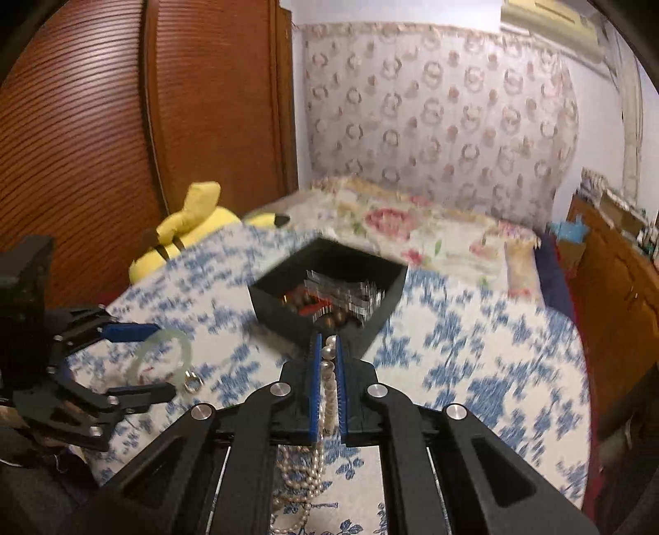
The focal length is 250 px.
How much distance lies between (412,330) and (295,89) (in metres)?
2.323

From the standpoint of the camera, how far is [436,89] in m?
1.384

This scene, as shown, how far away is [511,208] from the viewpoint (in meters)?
1.585

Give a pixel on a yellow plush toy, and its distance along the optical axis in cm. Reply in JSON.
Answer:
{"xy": [185, 231], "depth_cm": 64.6}

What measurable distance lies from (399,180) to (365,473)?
213.1cm

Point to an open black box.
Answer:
[284,304]

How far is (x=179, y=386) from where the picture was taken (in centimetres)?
21.7

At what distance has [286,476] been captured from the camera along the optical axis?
0.498 feet

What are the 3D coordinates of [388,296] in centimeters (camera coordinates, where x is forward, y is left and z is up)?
(24.2, -5.8, -1.8)

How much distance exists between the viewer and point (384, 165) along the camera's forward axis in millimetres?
1950

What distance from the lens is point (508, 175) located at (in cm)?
147.1

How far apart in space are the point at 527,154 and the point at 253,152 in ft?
6.204

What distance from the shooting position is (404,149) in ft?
5.874

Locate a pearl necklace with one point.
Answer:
[328, 361]

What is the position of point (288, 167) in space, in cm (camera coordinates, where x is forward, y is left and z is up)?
(148.3, 24.6, 69.3)

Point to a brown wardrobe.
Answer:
[102, 124]

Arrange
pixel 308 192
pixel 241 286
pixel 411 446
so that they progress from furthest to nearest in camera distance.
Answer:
pixel 308 192 → pixel 241 286 → pixel 411 446

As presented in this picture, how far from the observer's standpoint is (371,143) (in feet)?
6.188

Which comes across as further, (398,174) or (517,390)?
(398,174)

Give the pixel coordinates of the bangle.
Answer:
(186, 350)

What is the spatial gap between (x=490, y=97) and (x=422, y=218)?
1.263m
